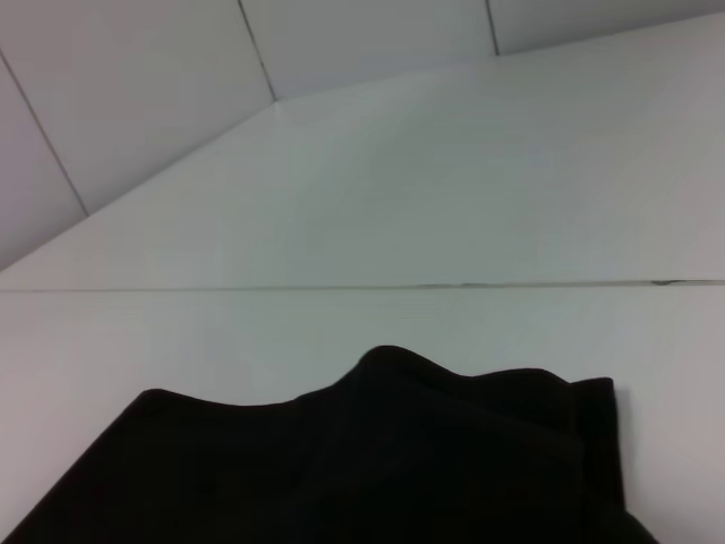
**Question:** Camera distance of the spot at x=382, y=57 in centimeters? Format: JSON
**Answer:** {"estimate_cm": 102.4}

**Question:** Depth of the spot at x=457, y=303 from the viewer in centimeters? Format: JSON
**Answer:** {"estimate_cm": 41.3}

**Question:** nearer the camera? the spot at x=409, y=334 or the spot at x=144, y=239
Format: JSON
**Answer:** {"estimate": "spot at x=409, y=334"}

**Question:** Roughly how far is the spot at x=312, y=112 from the spot at x=125, y=53 in the actual scene in centimeters? Format: JSON
**Answer:** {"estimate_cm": 26.8}

**Question:** Judging from the image, how far is the spot at x=144, y=239 from the spot at x=409, y=334 in centimeters? Format: JSON
**Answer:** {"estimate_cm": 42.8}

**Question:** Can you tell how far the spot at x=22, y=294 is from the camera in centimeters? Format: JSON
**Answer:** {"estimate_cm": 69.4}

